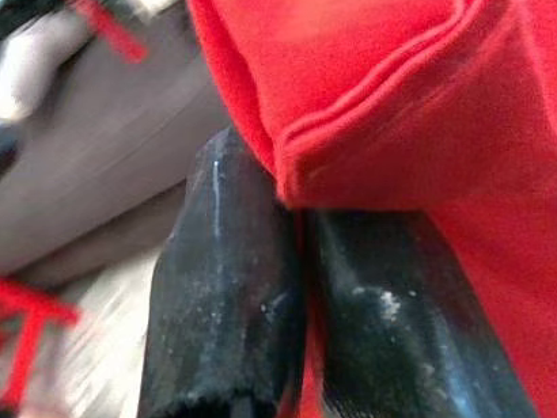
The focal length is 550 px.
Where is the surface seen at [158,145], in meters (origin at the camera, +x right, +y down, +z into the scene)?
(-0.195, -0.102, 0.870)

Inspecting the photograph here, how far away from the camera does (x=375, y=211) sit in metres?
0.064

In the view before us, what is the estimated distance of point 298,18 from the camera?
0.200 ft

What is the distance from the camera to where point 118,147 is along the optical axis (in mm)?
879

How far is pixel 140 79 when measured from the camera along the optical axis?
833 mm

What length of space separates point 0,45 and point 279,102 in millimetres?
1123

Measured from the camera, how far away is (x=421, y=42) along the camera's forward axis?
5.7 centimetres

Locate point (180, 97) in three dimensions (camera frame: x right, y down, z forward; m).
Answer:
(-0.150, -0.170, 0.815)

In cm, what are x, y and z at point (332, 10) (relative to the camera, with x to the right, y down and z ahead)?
(0.6, -2.2, 6.0)

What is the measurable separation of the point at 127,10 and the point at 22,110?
10.13 inches

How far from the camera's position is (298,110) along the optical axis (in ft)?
0.199

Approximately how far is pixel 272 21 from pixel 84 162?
2.988 feet

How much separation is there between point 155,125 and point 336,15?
0.818 meters

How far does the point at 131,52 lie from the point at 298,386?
29.55 inches

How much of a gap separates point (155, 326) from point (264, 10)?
3.8 cm

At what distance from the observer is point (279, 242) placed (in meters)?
0.059

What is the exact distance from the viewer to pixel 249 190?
0.061m

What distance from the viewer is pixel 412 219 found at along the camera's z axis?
0.063 m
